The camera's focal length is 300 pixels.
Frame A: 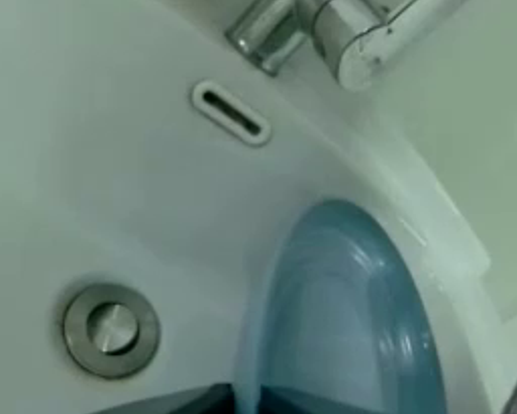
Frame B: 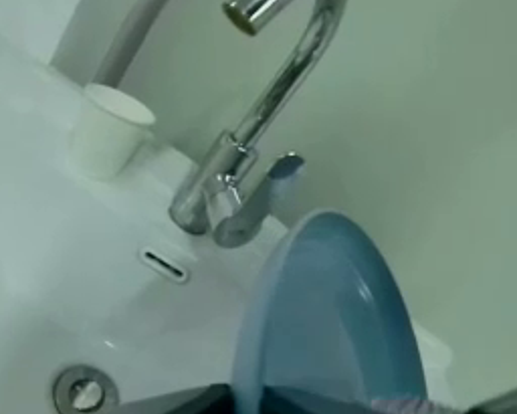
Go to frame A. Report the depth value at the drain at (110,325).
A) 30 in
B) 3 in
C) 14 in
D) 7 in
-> D
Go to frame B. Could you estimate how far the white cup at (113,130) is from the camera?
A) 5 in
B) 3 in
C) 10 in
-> C
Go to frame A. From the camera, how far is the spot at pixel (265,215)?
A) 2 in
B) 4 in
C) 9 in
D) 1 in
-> C
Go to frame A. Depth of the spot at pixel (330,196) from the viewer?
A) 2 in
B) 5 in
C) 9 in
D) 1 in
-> C
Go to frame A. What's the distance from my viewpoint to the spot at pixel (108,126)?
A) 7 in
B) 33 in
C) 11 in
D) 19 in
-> A
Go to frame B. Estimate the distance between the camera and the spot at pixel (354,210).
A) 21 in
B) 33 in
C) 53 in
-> A
